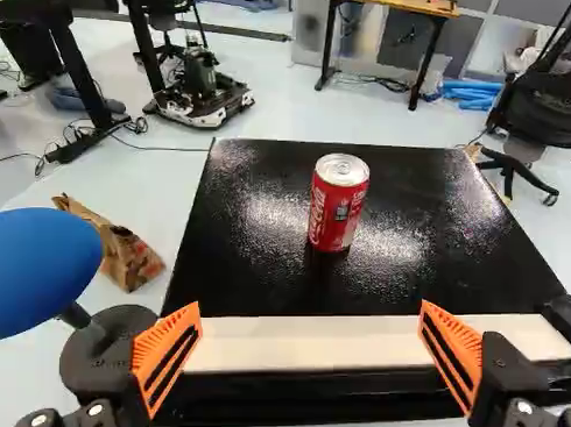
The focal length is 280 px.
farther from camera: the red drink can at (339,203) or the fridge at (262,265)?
Farther: the fridge
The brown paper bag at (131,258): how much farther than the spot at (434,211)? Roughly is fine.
Just about 0.7m.
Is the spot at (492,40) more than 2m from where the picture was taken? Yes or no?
Yes
